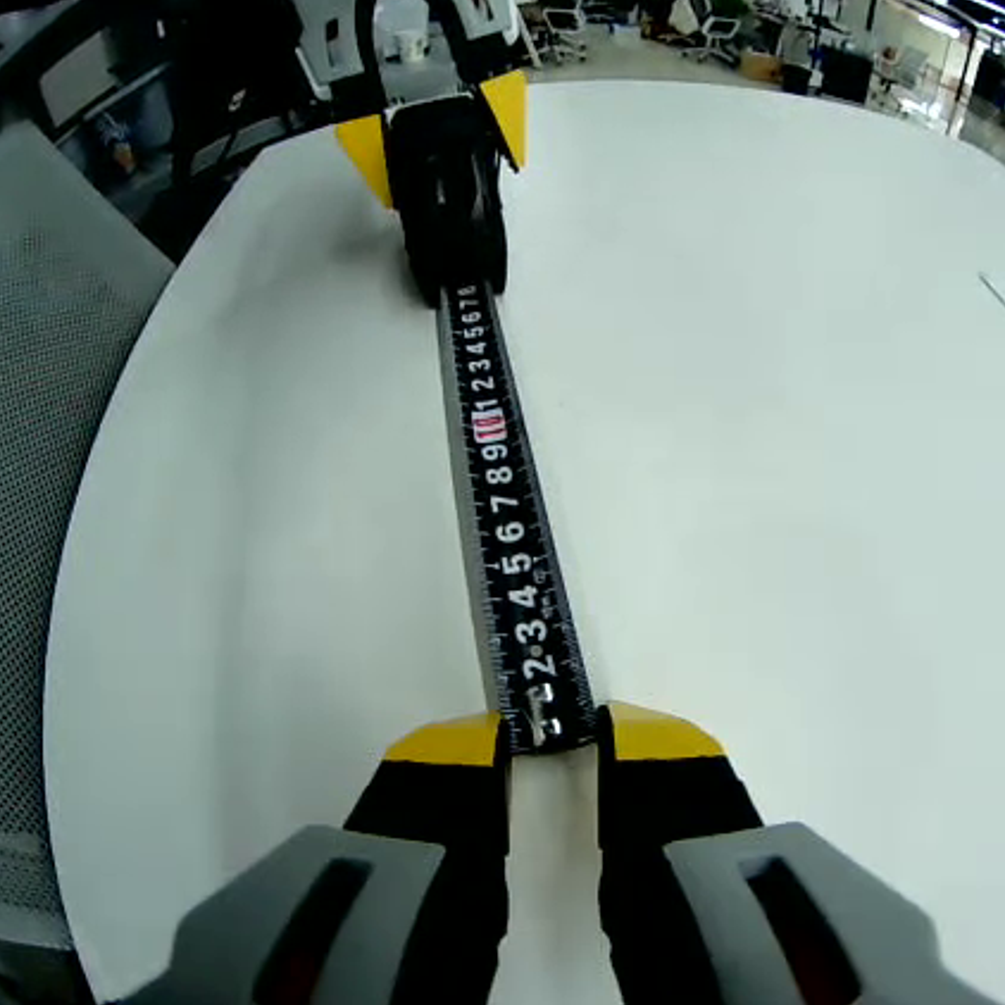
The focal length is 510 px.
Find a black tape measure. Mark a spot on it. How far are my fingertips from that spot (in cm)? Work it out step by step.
Where the fingertips would meet: at (551, 705), depth ≈ 12.5 cm
Black tape measure: at (537, 682), depth ≈ 11.5 cm
Forward = object depth - fingertip depth = 11.5 - 12.5 = -1.0 cm
Right of the fingertips ≈ -0.4 cm
Down from the fingertips ≈ -1.1 cm
Straight-line distance = sqrt(forward^2 + right^2 + down^2) = sqrt((-1.0)^2 + (-0.4)^2 + (-1.1)^2) = 1.5 cm
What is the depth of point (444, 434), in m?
0.179
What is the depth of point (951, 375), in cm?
18.9
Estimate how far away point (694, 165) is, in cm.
30.7
